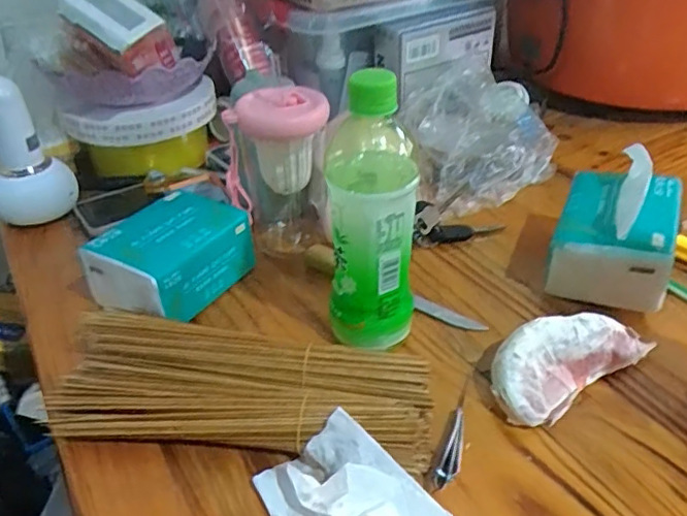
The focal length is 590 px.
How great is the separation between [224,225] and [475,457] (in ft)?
0.91

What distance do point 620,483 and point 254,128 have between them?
1.238 ft

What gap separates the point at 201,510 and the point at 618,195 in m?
0.41

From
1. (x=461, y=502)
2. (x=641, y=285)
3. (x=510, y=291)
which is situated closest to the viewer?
(x=461, y=502)

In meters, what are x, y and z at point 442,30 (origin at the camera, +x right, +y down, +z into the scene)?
(0.116, -0.269, 0.694)

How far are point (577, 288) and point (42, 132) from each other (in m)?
0.61

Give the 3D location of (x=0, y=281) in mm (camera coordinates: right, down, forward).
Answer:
(-514, 35, 881)

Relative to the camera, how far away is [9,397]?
737mm

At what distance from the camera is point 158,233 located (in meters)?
0.50

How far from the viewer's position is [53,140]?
695mm

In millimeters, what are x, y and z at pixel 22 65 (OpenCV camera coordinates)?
(-362, -217, 663)

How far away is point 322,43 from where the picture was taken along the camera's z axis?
2.191 ft

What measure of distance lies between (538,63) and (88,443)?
721 millimetres

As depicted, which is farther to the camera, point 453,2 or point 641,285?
point 453,2

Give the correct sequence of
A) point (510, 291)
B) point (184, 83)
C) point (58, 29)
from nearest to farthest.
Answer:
point (510, 291) < point (58, 29) < point (184, 83)

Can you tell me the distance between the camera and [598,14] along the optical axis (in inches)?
30.02

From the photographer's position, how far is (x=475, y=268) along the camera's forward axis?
1.838 feet

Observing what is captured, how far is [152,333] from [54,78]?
36.9 cm

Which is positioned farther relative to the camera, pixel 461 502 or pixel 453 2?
pixel 453 2

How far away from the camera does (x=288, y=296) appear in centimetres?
55.2

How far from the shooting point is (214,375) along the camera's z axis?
1.369ft

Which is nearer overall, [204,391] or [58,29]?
[204,391]

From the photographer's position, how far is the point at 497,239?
1.930 ft
